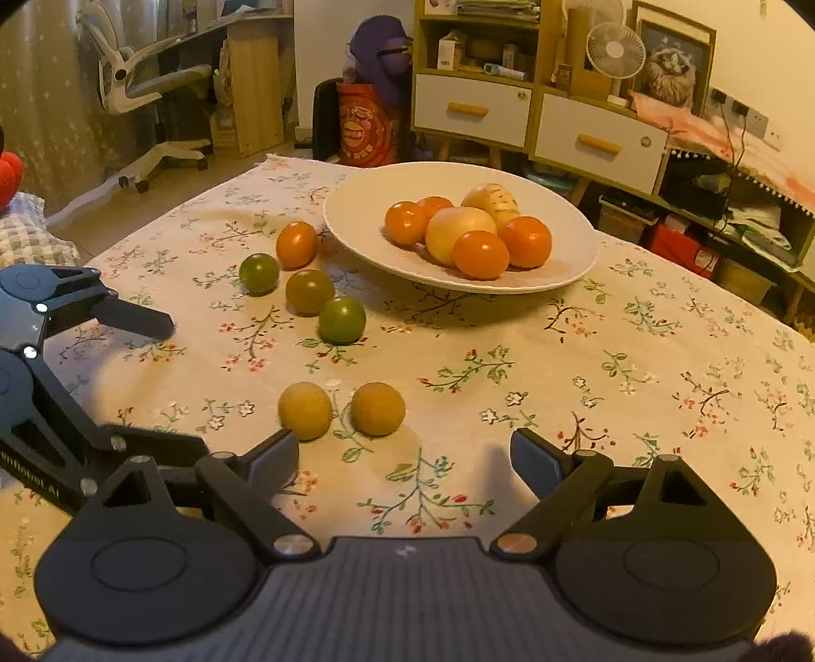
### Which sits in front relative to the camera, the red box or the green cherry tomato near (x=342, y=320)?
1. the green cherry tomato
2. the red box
1. the green cherry tomato

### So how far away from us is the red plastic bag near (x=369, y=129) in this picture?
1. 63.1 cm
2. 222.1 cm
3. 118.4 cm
3. 118.4 cm

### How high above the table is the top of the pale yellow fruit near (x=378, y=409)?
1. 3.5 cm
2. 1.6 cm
2. 1.6 cm

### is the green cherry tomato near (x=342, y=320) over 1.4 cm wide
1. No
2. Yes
2. Yes

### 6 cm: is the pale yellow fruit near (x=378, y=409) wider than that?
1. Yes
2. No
2. No

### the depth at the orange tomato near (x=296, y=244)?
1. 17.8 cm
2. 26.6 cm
2. 26.6 cm

